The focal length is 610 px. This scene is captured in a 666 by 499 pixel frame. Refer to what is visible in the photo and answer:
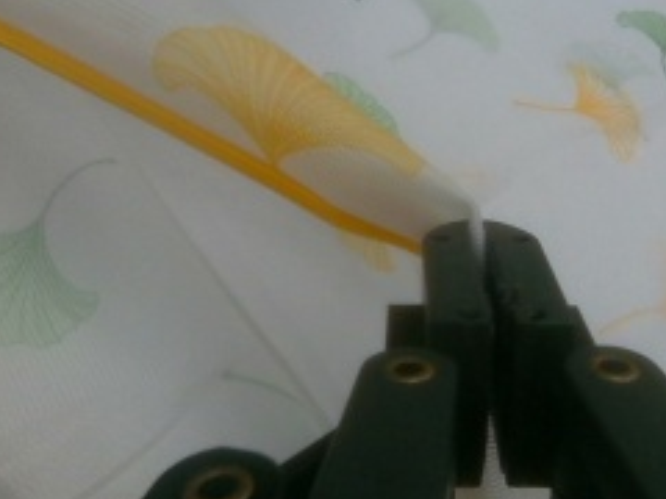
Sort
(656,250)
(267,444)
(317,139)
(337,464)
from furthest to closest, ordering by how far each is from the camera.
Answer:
1. (656,250)
2. (267,444)
3. (317,139)
4. (337,464)

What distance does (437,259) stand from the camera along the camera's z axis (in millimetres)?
95

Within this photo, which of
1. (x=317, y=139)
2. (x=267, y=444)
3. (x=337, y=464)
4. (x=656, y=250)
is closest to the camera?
(x=337, y=464)

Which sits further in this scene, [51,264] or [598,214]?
[598,214]

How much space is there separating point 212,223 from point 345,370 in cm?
6.3

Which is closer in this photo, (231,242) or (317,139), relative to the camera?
(317,139)

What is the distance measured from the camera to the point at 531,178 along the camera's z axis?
0.23 m

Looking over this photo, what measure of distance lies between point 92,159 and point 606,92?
0.692ft

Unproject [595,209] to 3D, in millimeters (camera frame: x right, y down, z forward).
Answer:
(102, -16, 223)

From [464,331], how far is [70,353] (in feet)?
0.42

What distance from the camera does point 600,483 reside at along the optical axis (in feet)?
0.19

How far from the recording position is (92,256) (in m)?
0.19

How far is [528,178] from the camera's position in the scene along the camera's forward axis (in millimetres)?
226

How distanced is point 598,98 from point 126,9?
0.669 ft

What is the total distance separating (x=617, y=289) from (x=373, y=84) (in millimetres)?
122

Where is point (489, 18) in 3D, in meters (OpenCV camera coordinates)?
(0.073, -0.108, 0.270)

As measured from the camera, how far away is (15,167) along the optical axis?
0.634 ft

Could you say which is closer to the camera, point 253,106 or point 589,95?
point 253,106

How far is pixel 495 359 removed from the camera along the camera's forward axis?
83mm

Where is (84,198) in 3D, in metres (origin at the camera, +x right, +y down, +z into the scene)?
(-0.074, -0.016, 0.194)

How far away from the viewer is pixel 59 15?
5.28 inches

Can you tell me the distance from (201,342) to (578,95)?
18.9 cm

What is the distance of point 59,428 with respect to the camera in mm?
162
